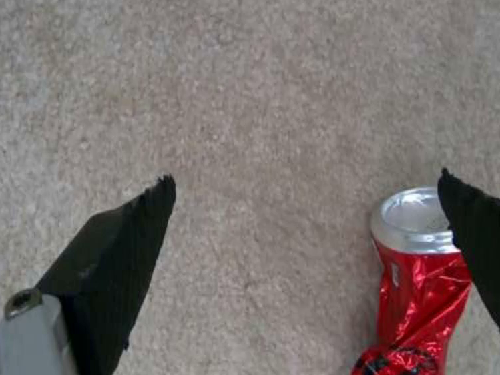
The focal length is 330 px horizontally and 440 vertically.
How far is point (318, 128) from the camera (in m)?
0.184
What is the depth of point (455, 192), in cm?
11.4
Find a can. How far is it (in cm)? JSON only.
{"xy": [412, 289], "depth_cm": 16.2}
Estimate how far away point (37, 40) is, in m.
0.147
